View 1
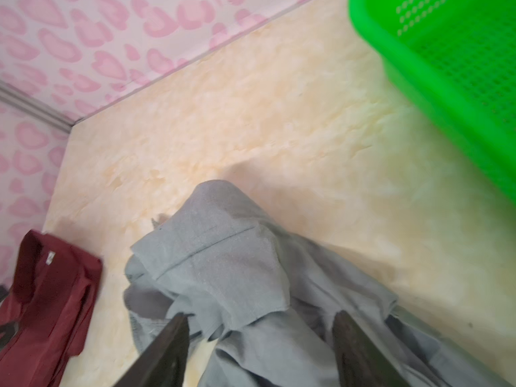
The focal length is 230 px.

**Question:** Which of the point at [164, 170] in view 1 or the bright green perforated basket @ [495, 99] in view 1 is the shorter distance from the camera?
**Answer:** the bright green perforated basket @ [495, 99] in view 1

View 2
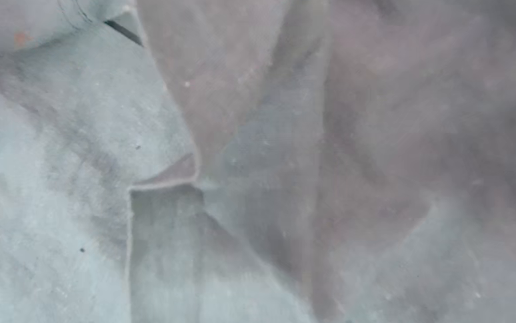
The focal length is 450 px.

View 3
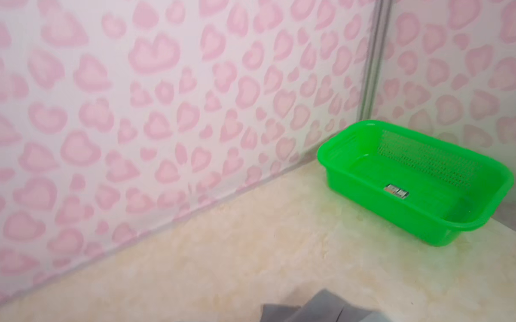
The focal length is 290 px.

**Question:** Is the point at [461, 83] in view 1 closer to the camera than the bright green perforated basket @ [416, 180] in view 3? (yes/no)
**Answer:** yes

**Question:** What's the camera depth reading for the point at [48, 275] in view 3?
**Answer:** 62.3cm

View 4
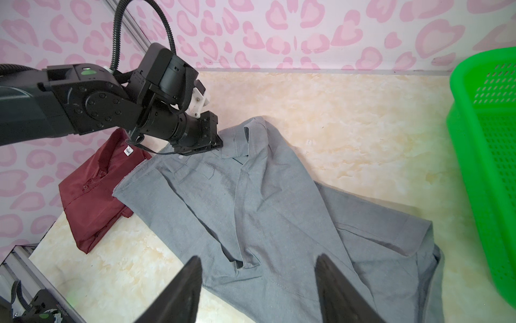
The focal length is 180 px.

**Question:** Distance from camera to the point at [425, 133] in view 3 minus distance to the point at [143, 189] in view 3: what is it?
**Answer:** 16.5cm

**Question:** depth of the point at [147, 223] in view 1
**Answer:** 38.8cm

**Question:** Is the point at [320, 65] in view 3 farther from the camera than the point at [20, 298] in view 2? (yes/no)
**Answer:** yes

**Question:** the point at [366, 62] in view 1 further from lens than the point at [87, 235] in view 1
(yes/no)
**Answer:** no

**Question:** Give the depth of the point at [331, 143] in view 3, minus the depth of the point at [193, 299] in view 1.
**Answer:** 55.9cm

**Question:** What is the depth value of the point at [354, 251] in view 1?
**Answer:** 23.4cm

